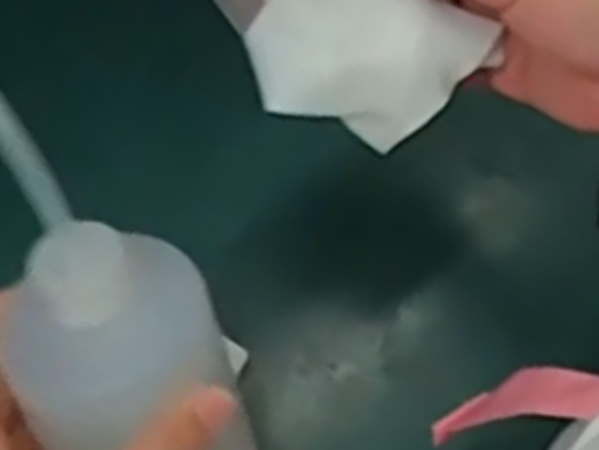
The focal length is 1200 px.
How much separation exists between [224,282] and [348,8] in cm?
34.3

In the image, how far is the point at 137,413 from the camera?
0.431 meters

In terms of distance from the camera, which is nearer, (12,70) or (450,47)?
(450,47)

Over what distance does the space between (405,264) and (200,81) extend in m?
0.170

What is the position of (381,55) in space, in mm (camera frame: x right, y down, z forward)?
(30, -62, 438)

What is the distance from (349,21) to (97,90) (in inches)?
13.46

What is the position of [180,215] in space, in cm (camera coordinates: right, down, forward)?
(-7.3, -0.6, 75.1)

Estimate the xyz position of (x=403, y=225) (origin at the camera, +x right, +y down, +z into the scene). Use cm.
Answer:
(6.5, 0.0, 74.6)

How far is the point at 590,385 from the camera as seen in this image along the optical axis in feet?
1.554

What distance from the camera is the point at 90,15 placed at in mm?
739

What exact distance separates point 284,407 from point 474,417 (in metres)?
0.141

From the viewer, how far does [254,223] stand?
2.462 ft

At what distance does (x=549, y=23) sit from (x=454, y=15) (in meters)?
0.038

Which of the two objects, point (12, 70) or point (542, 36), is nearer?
point (542, 36)

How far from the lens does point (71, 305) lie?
1.370ft

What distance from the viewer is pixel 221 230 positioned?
751 mm

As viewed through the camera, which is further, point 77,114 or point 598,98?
point 77,114

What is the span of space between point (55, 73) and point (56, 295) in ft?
1.159

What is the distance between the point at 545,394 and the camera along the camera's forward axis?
0.481m

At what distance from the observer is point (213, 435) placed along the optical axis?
435mm

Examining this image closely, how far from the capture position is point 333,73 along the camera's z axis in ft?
1.435
